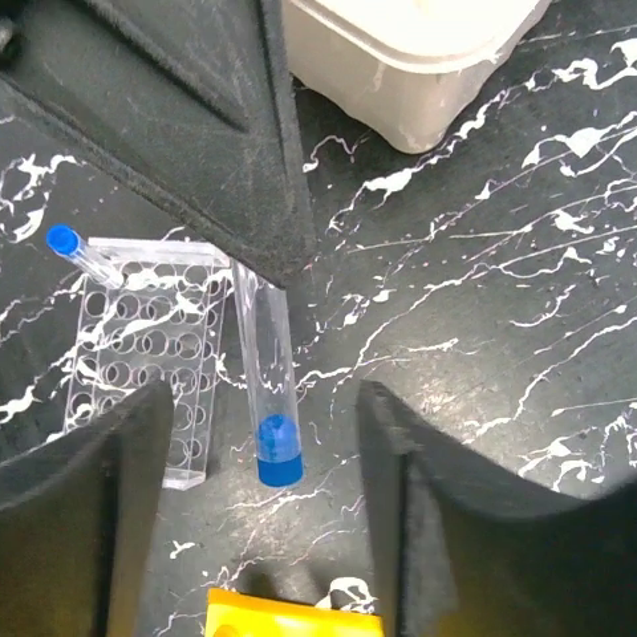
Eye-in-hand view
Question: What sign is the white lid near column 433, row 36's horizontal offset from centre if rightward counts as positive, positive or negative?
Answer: positive

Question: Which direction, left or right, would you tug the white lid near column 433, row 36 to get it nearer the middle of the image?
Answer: left

